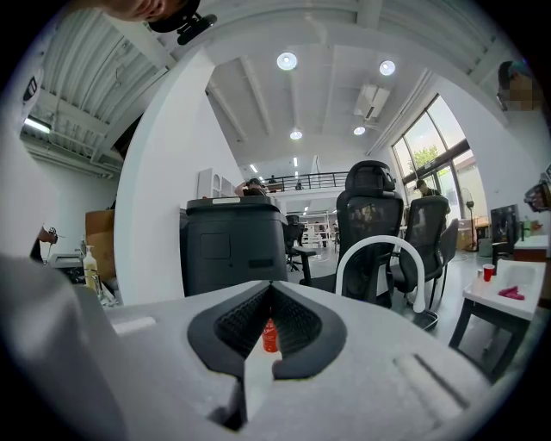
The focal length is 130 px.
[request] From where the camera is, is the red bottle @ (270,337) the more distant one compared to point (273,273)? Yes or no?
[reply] no
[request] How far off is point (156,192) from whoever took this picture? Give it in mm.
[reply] The camera is 429 millimeters from point (156,192).
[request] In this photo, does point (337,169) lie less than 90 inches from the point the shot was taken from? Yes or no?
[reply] no
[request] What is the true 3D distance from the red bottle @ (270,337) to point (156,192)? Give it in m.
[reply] About 0.665 meters apart.
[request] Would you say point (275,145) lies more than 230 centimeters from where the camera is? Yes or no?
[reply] yes
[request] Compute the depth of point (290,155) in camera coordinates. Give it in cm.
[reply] Around 537.8 centimeters.
